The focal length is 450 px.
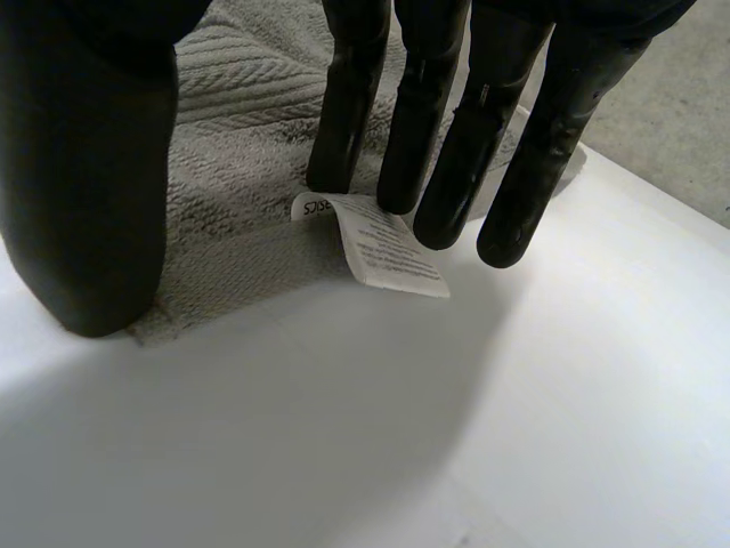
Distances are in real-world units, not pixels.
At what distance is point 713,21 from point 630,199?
206mm

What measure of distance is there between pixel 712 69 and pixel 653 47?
0.061m

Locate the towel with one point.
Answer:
(241, 137)

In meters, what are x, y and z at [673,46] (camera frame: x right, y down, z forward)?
(0.327, -0.234, 0.466)

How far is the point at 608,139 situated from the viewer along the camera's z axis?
0.524 metres

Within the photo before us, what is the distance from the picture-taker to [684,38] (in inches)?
18.08

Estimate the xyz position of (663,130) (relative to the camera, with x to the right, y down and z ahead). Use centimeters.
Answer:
(33.5, -15.4, 49.3)

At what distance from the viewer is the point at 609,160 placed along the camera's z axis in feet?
1.727

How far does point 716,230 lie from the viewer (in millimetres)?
453

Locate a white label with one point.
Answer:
(388, 252)

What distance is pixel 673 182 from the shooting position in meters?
0.502

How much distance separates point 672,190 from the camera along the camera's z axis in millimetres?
505

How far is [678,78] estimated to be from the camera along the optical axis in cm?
47.2

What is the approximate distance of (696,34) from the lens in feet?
1.488
